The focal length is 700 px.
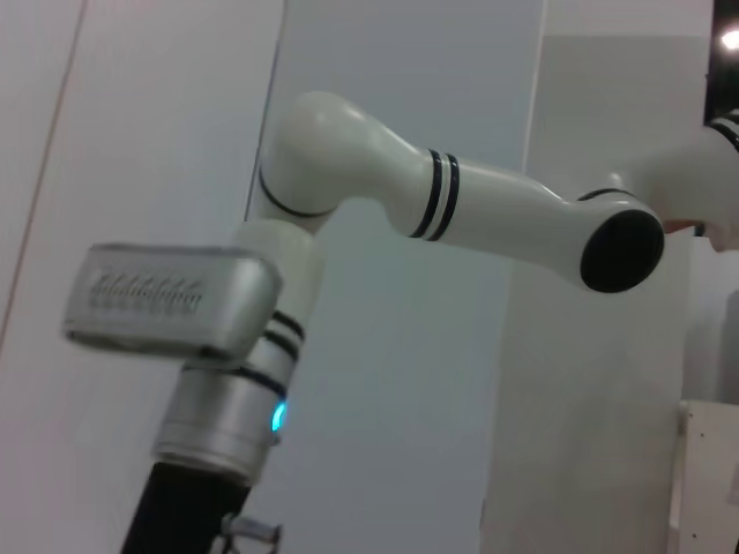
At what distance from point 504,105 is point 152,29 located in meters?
0.498

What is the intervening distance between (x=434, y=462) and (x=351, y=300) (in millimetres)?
244

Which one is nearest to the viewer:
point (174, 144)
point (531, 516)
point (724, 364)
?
point (174, 144)

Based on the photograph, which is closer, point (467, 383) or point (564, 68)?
point (467, 383)

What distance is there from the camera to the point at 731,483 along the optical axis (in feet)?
5.113

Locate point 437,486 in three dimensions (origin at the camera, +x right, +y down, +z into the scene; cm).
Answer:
(9.8, 27.1, 92.6)

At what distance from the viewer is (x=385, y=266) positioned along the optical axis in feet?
3.240

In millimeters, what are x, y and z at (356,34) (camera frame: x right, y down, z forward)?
(-8, -366, 1052)

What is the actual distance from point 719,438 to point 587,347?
13.55 inches

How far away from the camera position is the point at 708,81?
1.847 metres

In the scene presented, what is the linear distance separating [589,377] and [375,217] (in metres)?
0.926

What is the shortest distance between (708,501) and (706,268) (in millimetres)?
1943

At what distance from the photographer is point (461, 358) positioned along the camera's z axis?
96.0cm

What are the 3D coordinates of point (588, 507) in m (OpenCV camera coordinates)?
(0.522, 0.526, 1.638)

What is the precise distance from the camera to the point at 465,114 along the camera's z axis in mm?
1021

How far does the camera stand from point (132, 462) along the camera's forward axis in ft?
2.650

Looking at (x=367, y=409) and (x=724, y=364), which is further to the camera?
(x=724, y=364)

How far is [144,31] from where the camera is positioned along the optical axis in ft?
2.517

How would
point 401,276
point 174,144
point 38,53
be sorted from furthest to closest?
1. point 401,276
2. point 174,144
3. point 38,53

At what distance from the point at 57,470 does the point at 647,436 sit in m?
1.373

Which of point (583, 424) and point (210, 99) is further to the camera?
point (583, 424)

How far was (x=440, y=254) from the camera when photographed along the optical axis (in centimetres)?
98.8

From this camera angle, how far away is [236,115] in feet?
3.132
